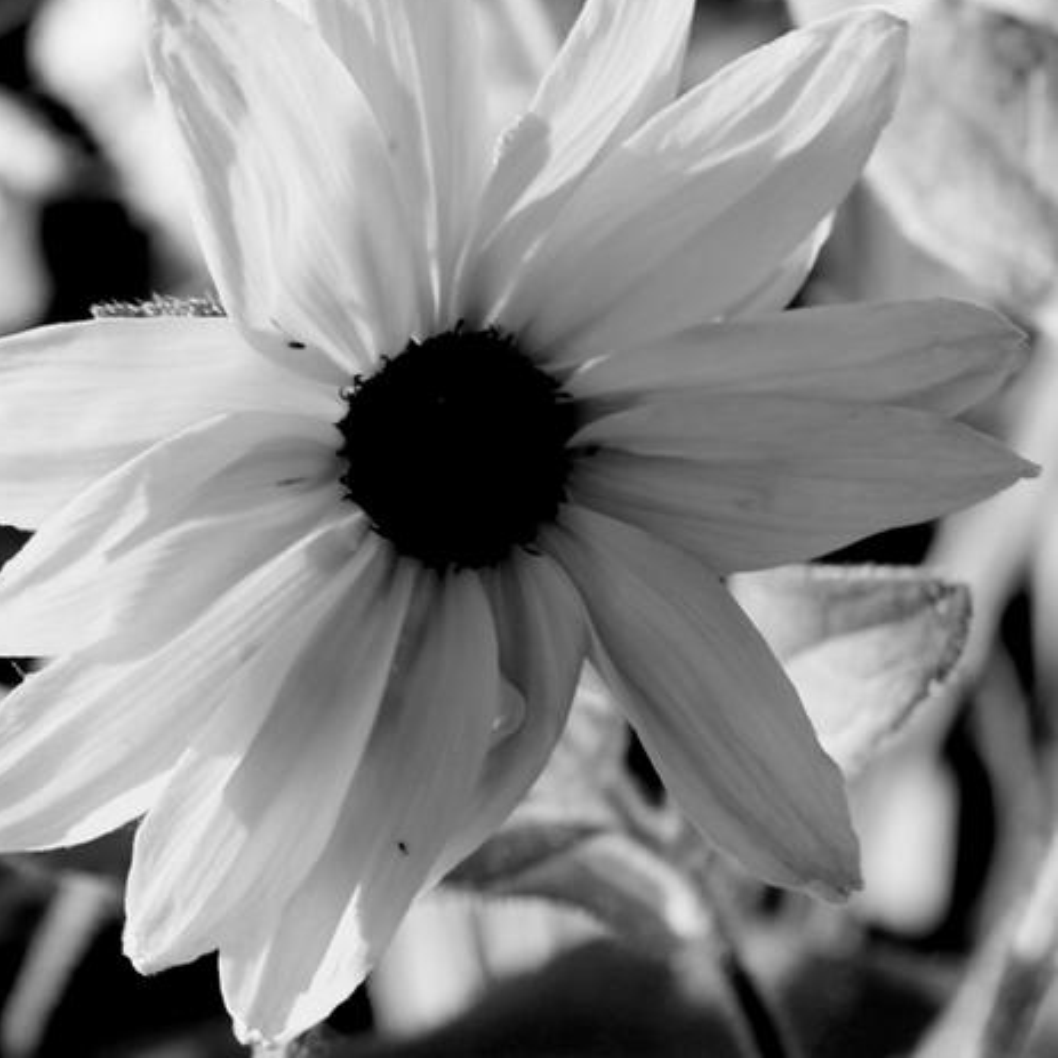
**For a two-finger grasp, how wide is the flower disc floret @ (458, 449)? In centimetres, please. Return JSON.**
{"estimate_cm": 1.6}

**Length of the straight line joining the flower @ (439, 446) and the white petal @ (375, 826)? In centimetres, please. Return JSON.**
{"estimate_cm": 2.6}

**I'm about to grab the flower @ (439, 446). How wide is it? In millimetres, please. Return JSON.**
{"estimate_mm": 76}

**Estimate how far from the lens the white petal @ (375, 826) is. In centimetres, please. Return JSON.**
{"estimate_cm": 25.5}

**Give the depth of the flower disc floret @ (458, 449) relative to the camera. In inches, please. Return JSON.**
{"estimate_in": 10.1}

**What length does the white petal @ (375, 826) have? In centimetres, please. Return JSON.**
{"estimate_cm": 3.1}

